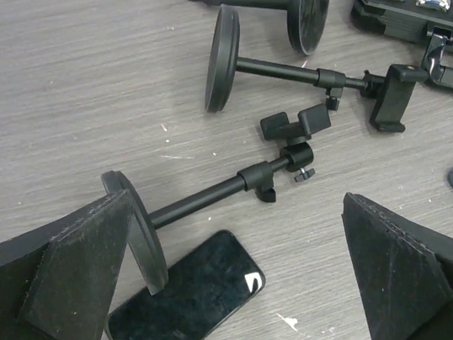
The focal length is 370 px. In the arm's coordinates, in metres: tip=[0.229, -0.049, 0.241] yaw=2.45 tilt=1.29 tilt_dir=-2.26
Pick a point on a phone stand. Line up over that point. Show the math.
Phone stand: pixel (306, 2)
Spot straight below the gripper: (235, 266)
Offset right in the image ≈ 0.074 m
Offset up in the image ≈ 0.268 m
Image right, in the arm's axes = (cos(yaw), sin(yaw)) = (cos(2.45), sin(2.45)) = (-0.770, 0.638)
Image up, in the arm's axes = (-sin(yaw), cos(yaw)) = (-0.638, -0.770)
Move = offset right × image right + offset up × image up = 0.074 × (-0.770, 0.638) + 0.268 × (-0.638, -0.770) = (-0.228, -0.159) m
New position = tip + move = (0.229, -0.049) + (-0.228, -0.159) = (0.001, -0.208) m
Length of the move = √((-0.228)² + (-0.159)²) = 0.278 m
Lined up already (within 0.02 m)? 0.278 ≥ 0.02, so no
